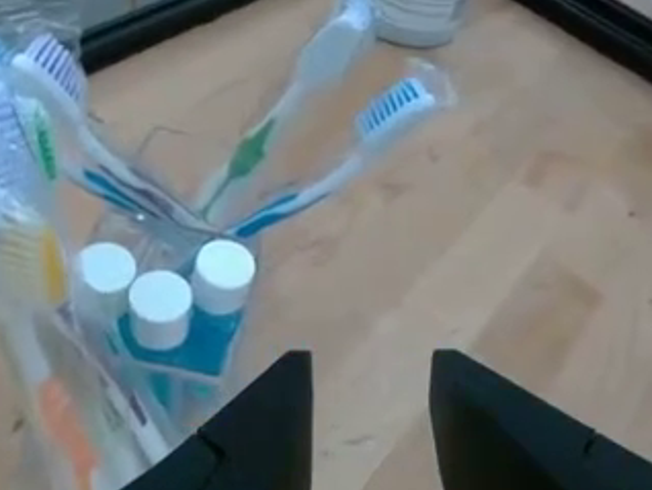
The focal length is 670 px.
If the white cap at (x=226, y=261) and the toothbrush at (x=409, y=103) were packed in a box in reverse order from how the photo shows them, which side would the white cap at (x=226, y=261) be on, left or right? right
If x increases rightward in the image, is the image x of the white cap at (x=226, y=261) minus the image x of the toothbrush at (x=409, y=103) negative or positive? negative
